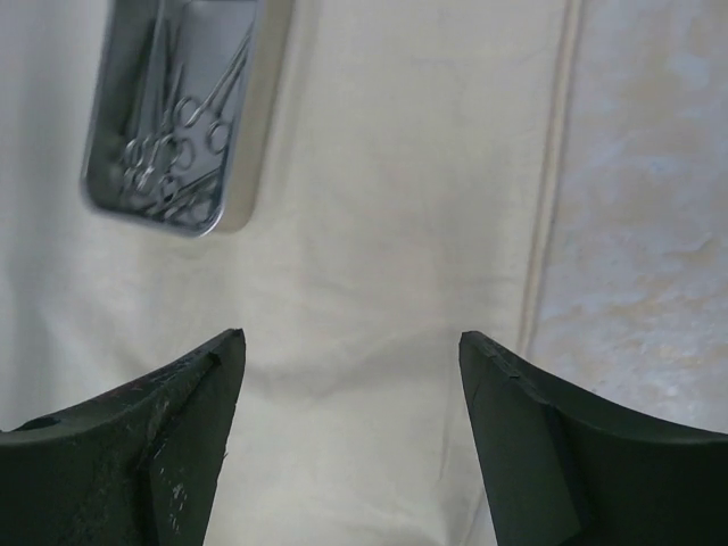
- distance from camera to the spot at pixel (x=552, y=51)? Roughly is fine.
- 29 centimeters
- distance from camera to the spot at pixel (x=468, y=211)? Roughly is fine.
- 31 centimeters
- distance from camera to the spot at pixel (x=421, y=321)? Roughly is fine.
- 32 centimeters
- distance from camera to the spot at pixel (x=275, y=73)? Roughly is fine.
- 36 centimeters
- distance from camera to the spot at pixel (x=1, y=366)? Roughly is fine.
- 50 centimeters
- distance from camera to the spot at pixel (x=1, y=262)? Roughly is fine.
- 50 centimeters
